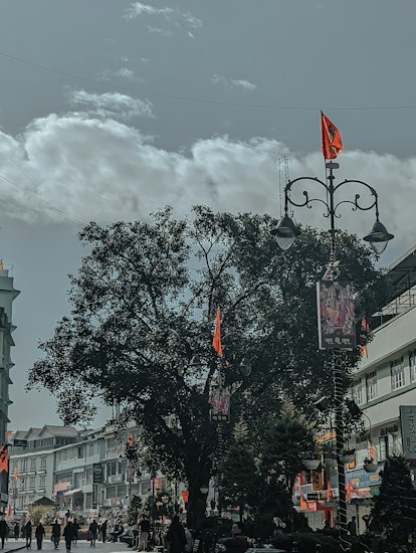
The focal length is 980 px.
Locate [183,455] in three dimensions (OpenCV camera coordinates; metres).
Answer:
(-1.07, 7.80, 42.47)

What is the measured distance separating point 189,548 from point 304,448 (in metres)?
5.47

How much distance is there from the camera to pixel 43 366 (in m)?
41.9

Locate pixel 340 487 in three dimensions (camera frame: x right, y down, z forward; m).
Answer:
(2.90, 4.63, 21.57)

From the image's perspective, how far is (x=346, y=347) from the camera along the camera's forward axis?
65.3 ft

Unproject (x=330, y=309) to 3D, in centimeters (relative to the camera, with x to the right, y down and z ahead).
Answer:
(249, 67, 2009)

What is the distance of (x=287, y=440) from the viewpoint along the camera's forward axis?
1254 inches

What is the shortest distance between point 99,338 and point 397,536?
26.3 meters

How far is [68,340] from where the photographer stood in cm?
4167

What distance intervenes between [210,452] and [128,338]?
19.7 feet

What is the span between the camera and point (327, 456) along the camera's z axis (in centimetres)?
5116

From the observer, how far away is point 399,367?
50240 mm

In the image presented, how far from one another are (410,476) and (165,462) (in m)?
27.2

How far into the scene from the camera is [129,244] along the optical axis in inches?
1668

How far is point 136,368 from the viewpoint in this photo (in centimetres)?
4090

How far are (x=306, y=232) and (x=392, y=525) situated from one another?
2627 centimetres

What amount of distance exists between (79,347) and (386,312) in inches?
804

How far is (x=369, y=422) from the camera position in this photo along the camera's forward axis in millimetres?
54470
